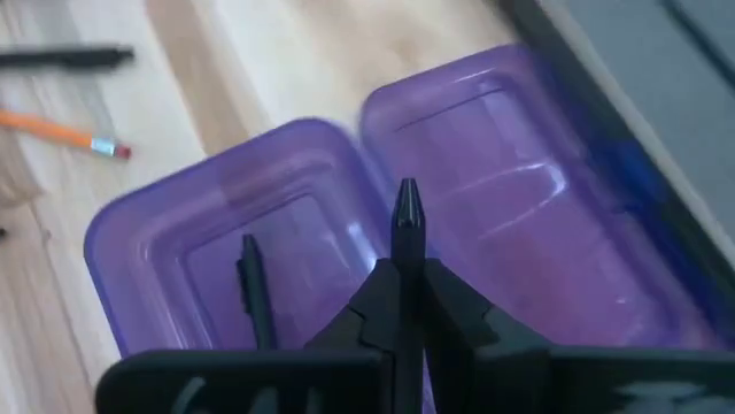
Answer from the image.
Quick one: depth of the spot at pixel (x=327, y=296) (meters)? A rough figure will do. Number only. 0.21
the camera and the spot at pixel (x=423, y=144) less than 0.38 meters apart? yes
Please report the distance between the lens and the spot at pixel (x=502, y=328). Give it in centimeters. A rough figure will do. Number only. 7
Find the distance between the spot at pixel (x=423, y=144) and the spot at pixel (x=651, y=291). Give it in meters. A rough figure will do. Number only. 0.17
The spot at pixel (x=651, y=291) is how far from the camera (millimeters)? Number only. 231
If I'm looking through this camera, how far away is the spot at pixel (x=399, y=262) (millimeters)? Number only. 101
